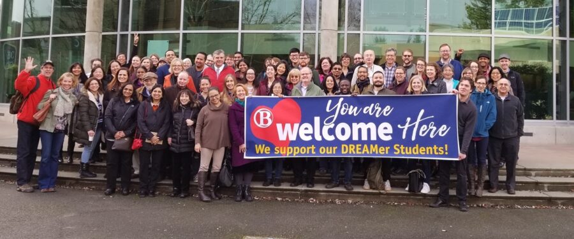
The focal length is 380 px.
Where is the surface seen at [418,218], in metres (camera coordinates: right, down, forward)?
(1.79, 1.36, 5.13)

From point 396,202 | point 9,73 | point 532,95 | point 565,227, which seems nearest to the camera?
point 565,227

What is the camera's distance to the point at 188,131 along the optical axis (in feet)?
19.7

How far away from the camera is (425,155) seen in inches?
231

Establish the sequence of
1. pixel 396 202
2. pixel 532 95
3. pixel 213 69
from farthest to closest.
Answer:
1. pixel 532 95
2. pixel 213 69
3. pixel 396 202

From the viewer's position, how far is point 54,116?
6.15 m

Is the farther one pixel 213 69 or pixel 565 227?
pixel 213 69

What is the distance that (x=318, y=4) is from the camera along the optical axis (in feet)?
39.3

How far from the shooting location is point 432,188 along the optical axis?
629 cm

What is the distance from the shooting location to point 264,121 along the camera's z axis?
619cm

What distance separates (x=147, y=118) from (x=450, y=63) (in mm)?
5973

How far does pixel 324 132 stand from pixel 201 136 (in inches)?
78.2

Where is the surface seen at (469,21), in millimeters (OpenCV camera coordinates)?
(5762, -3088, 11867)

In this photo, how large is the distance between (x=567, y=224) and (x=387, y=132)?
265 cm

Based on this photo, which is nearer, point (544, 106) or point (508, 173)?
point (508, 173)

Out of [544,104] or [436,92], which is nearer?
[436,92]

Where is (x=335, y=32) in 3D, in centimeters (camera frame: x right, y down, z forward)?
(144, -260, 1125)

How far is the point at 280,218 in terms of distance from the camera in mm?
5098

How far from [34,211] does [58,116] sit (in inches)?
65.8

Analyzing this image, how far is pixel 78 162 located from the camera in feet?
24.0

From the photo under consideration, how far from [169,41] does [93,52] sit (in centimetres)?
256

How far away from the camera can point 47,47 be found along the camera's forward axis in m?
14.5

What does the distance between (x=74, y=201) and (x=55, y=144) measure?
1.17 meters
